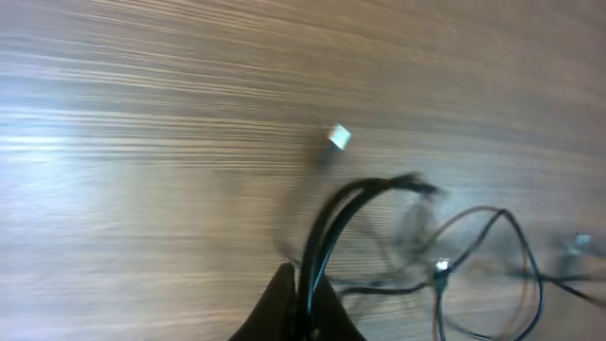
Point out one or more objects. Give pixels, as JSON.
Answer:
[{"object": "pinched cables", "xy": [333, 223]}]

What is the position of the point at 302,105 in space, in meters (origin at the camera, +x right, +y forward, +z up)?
(-0.001, 0.209, 0.045)

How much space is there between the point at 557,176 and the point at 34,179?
1.386 ft

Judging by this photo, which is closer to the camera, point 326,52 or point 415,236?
point 326,52

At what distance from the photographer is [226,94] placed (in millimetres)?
191

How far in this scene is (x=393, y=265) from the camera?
0.24m

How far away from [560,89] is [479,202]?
0.16m

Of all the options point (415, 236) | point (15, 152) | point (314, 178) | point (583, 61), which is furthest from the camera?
point (583, 61)

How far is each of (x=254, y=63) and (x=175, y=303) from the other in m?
0.15

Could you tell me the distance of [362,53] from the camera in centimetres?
22.6

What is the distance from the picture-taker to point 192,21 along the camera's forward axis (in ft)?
0.60

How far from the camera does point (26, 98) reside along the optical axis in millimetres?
156

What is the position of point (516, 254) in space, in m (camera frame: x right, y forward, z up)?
(0.200, 0.285, -0.078)

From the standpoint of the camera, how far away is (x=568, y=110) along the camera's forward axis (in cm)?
31.2

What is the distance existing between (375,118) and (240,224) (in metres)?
0.12

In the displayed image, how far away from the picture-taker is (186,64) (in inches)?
7.20

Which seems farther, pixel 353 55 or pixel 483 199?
pixel 483 199

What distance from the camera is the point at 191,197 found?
0.18 m
